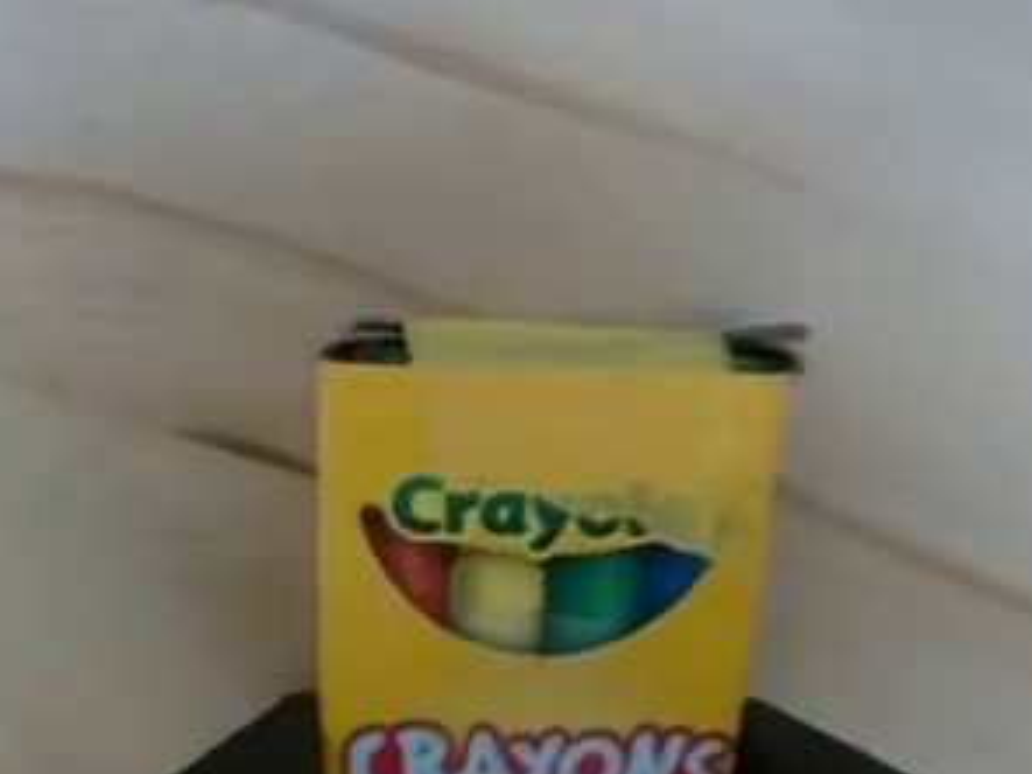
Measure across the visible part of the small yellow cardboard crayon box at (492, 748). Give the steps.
Actual span ≈ 3.2 cm
Opposite edges: (325, 741), (731, 760)
Span in pixels = √((731 - 325)² + (760 - 741)²) = 406 px
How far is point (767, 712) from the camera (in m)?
0.10
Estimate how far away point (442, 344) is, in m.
0.09
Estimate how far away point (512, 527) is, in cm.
8.3
